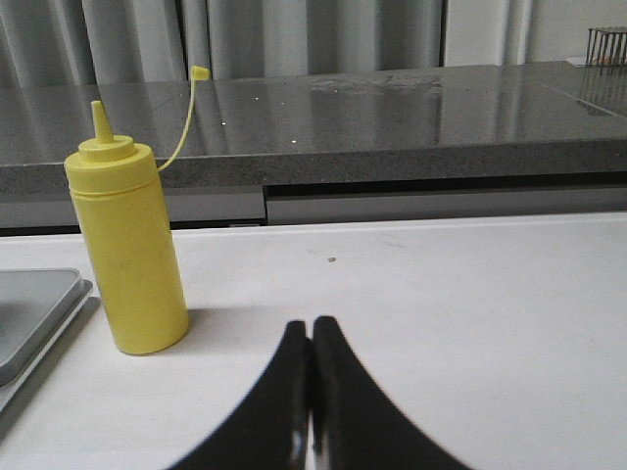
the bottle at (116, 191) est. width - 5.7 cm
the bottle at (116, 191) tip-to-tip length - 19.0 cm
